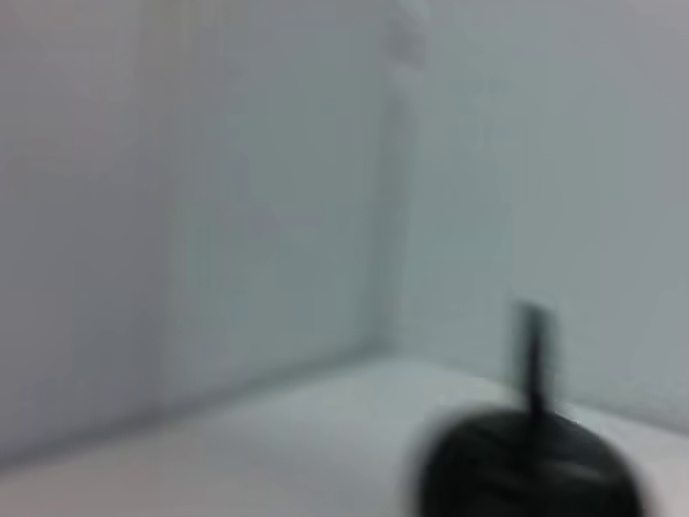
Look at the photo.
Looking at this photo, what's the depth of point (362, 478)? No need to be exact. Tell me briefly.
Measured from the camera, point (362, 478) is 56 centimetres away.
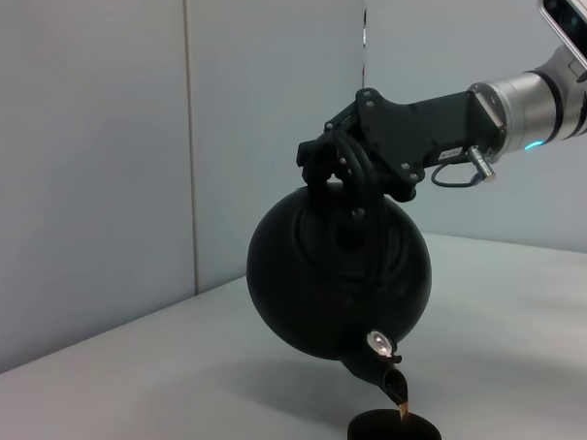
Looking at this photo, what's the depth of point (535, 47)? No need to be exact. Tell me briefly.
Measured from the camera, point (535, 47) is 80 centimetres away.
